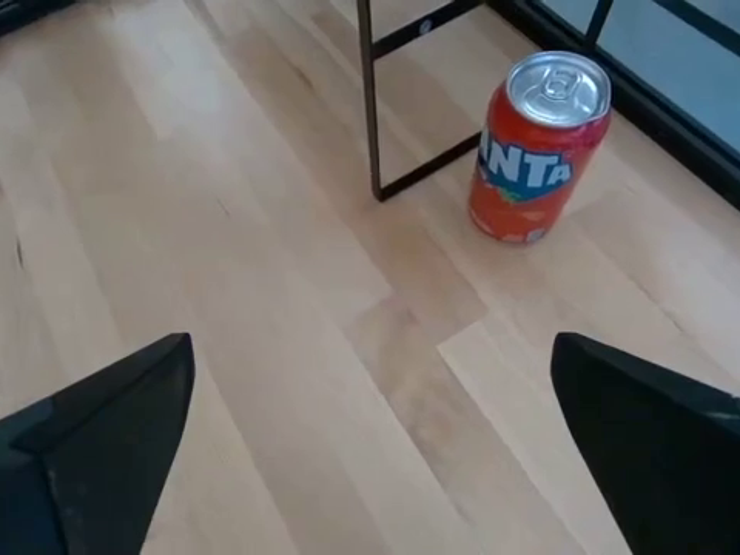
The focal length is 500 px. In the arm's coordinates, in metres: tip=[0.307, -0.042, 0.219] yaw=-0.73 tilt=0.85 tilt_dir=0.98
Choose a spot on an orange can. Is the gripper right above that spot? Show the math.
Orange can: pixel (534, 148)
Spot straight below the gripper: (403, 476)
Gap right in the image ≈ 0.083 m
Gap up in the image ≈ 0.156 m
Image right, in the arm's axes = (cos(yaw), sin(yaw)) = (cos(-0.73), sin(-0.73)) = (0.745, -0.667)
Image up, in the arm's axes = (-sin(yaw), cos(yaw)) = (0.667, 0.745)
Move = gap right · image right + gap up · image up = 0.083 · (0.745, -0.667) + 0.156 · (0.667, 0.745) = (0.166, 0.061) m
New position = tip + move = (0.307, -0.042) + (0.166, 0.061) = (0.473, 0.019) m
Distance to move = √(0.166² + 0.061²) = 0.177 m
Lined up (within 0.02 m)? 0.177 ≥ 0.02, so no
